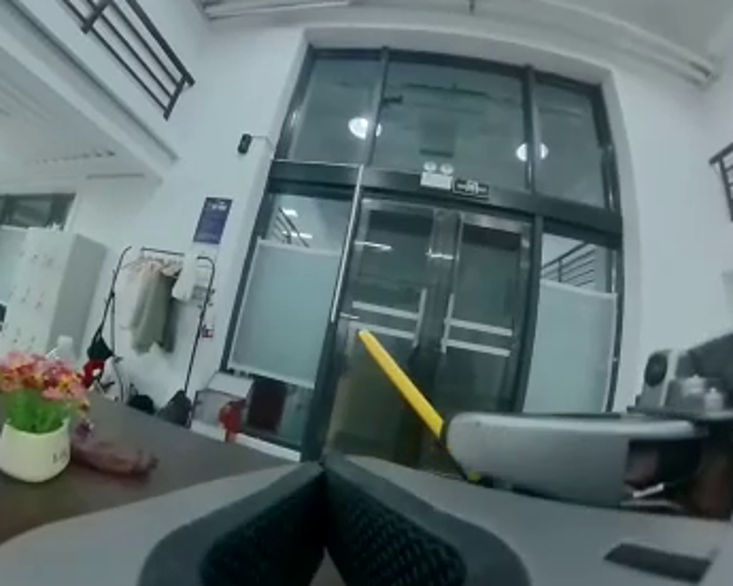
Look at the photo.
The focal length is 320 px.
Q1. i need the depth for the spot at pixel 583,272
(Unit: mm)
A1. 2904 mm.

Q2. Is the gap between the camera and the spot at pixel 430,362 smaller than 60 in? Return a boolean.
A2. False

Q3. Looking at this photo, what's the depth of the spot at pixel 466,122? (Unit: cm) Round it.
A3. 326 cm.

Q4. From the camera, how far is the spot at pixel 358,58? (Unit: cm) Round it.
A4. 348 cm.

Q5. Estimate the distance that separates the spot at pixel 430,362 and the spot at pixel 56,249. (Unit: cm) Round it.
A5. 376 cm.

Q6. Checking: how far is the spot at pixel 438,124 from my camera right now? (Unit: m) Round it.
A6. 3.26 m.

